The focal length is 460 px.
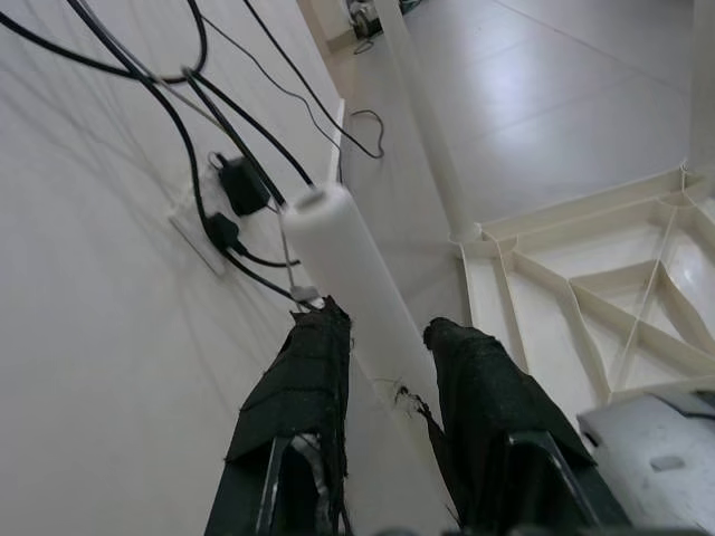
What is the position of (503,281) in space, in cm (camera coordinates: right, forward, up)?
(19.7, 63.5, -1.3)

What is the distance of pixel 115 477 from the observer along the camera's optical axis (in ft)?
0.901

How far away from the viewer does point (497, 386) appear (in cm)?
7.1

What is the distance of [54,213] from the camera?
28.9 cm

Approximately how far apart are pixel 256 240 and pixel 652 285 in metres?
0.461

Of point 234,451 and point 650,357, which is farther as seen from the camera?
point 650,357

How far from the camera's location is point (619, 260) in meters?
0.583

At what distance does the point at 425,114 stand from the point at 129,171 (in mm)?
368

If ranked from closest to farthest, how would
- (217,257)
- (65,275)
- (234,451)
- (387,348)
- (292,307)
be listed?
(234,451) < (387,348) < (65,275) < (217,257) < (292,307)

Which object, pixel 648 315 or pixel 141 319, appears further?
pixel 648 315

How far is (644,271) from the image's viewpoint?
550 mm

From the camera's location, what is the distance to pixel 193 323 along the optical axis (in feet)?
1.272

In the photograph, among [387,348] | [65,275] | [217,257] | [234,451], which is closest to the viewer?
[234,451]

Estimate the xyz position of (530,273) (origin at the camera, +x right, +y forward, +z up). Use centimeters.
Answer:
(23.1, 62.6, -0.1)

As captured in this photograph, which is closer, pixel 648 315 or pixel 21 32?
pixel 21 32

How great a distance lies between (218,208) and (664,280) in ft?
1.652

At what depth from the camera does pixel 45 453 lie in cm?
24.0

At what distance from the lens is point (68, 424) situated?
0.257 meters

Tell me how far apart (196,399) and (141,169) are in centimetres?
19.4

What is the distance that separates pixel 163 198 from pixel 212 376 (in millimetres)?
160

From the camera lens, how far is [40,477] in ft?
0.773

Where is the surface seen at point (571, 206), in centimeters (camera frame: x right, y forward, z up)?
(31.0, 67.4, 9.8)

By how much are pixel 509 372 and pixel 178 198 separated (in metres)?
0.401
